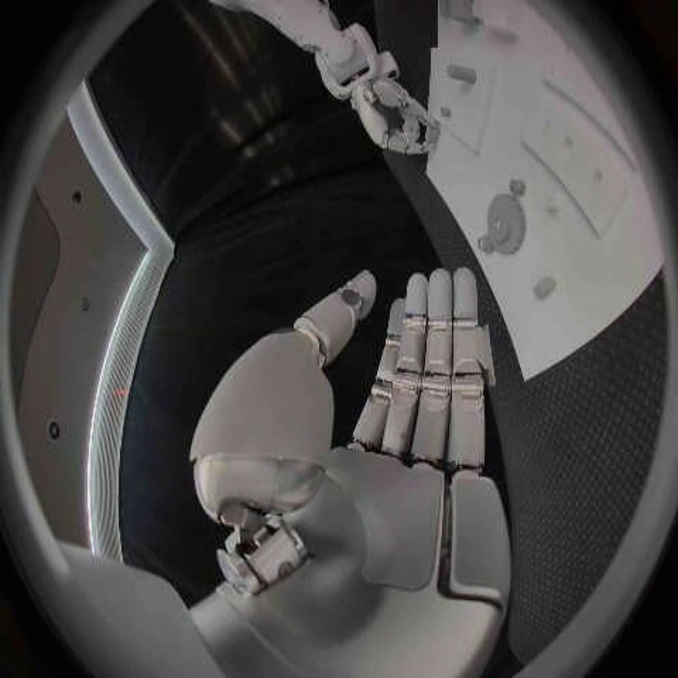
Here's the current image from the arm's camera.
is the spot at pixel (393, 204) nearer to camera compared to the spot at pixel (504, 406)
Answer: no
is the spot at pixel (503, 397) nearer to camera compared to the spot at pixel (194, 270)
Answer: yes
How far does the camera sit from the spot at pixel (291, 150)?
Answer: about 1.102 m
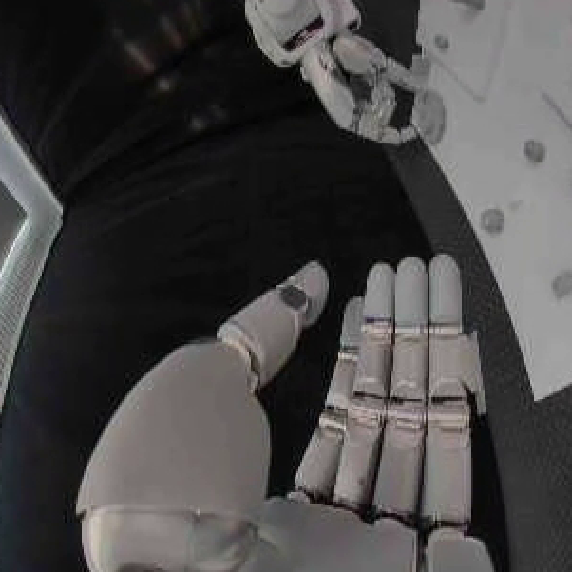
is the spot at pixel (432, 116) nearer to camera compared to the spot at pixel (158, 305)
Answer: yes
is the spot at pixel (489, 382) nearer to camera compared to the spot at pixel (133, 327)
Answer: yes
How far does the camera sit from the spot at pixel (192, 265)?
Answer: about 0.965 m
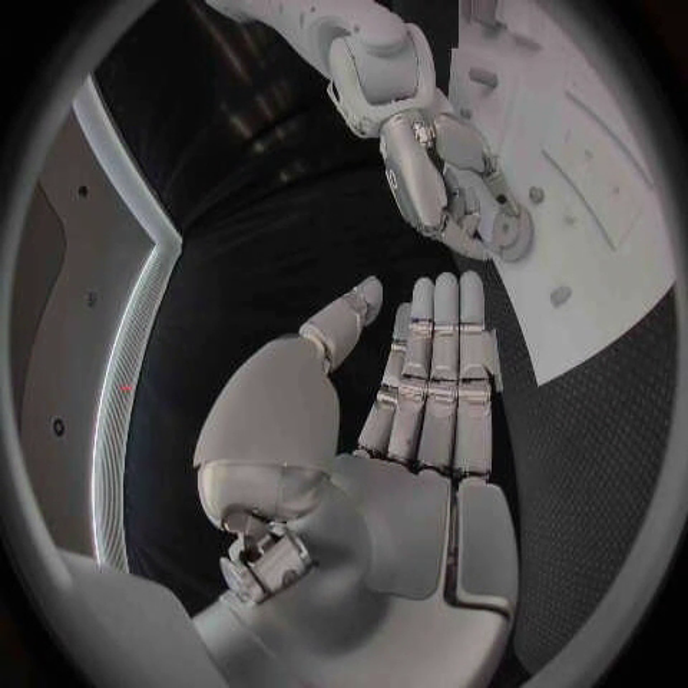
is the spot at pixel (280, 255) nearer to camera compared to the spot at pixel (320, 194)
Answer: yes
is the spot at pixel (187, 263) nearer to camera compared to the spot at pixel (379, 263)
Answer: no
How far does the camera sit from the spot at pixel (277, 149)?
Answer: about 1.070 m
